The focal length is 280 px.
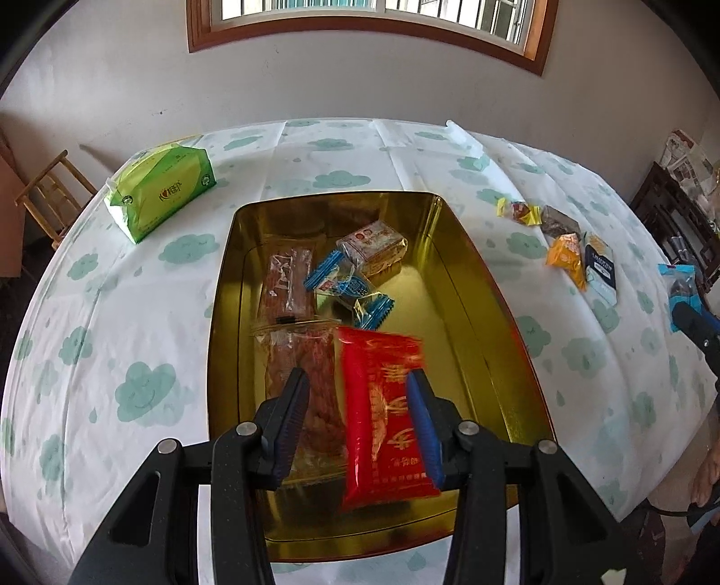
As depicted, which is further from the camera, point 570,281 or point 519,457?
point 570,281

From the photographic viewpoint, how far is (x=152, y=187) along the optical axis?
23.0cm

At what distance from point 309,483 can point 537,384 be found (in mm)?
142

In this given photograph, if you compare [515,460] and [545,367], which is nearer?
[515,460]

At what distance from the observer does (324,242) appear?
23.6 centimetres

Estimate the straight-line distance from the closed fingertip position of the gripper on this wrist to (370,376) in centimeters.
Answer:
1.1

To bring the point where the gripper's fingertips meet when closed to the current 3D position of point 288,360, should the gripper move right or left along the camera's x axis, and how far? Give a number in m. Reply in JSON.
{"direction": "left", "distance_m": 0.041}

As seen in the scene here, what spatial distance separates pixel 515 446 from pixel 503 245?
254 mm

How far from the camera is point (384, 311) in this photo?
20.4 centimetres

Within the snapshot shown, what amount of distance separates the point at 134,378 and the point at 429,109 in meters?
1.320

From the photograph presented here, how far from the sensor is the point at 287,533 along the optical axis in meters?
0.118

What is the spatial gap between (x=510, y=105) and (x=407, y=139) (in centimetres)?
105.7

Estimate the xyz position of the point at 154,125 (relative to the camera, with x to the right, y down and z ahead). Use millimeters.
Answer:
(-938, -826, 800)

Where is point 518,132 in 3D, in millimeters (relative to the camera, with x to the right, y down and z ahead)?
(810, -883, 1029)

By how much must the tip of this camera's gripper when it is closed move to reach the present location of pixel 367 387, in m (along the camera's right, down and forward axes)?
(0.005, 0.007, 0.006)

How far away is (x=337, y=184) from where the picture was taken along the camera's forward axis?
30.9cm

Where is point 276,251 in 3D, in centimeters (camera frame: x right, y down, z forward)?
(-6.8, -4.5, 21.7)

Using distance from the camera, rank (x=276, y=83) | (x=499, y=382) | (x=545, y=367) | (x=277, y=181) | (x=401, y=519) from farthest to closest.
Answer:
(x=276, y=83), (x=277, y=181), (x=545, y=367), (x=499, y=382), (x=401, y=519)

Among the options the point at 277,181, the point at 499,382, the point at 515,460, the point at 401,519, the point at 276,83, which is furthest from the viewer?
the point at 276,83

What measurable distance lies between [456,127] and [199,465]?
0.613 m

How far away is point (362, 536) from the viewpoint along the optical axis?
0.396ft

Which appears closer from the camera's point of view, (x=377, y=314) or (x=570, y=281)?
(x=377, y=314)

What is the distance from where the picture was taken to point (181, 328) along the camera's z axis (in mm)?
189

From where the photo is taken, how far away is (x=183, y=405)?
157 millimetres

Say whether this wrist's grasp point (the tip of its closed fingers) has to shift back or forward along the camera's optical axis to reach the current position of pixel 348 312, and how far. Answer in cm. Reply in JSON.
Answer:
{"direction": "forward", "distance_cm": 6.2}

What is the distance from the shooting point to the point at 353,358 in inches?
5.68

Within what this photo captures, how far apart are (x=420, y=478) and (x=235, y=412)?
11.3cm
